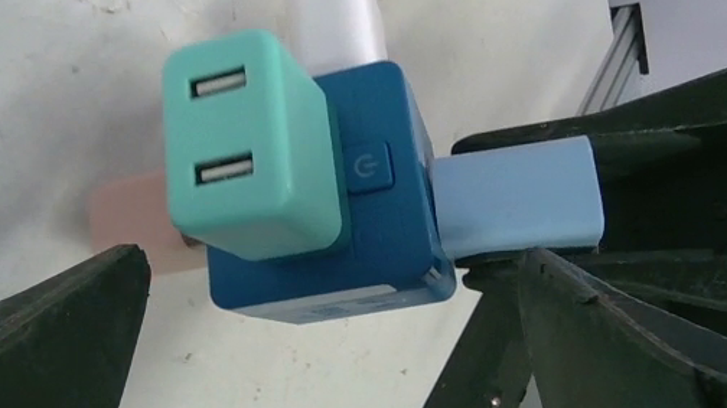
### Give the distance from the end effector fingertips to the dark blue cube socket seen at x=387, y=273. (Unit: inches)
Around 0.6 in, I'd say.

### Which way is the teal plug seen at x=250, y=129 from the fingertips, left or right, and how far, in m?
Close to 0.014 m to the left.

